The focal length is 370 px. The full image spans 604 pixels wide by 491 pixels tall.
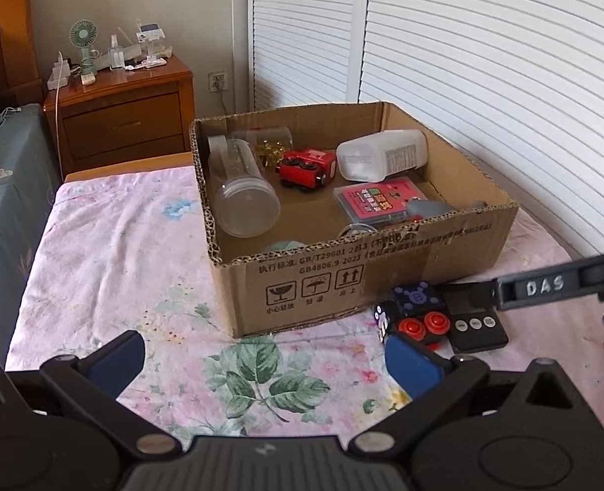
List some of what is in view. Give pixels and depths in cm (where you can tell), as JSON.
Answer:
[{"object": "red toy car", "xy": [303, 167], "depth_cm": 37.3}, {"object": "cardboard box", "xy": [369, 282], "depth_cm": 26.7}, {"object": "clear jar", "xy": [242, 190]}, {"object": "wooden nightstand", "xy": [125, 110], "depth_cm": 99.1}, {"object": "white container", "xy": [384, 153], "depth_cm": 35.4}, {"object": "pink card pack", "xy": [379, 200], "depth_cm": 35.4}]

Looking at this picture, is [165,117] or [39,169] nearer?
[39,169]

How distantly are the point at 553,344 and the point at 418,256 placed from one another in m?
0.158

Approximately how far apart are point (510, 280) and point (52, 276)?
1.201 feet

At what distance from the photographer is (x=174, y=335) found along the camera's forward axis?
261 millimetres

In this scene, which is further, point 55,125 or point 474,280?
point 55,125

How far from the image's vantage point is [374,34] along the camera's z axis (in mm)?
723

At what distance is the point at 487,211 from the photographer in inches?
10.40

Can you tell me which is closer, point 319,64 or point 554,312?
point 554,312

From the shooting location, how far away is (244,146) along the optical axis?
0.352m

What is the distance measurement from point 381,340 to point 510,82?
48.4cm

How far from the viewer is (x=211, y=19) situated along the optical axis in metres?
1.287

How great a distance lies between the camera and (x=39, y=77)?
3.015 ft

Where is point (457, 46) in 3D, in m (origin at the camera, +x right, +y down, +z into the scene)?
(0.284, -0.349, 0.552)

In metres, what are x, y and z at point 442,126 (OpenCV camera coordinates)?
(0.275, -0.228, 0.659)

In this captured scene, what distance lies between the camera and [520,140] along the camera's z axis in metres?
0.511

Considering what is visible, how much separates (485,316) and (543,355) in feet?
0.218

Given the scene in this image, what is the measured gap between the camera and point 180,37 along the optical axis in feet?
4.179
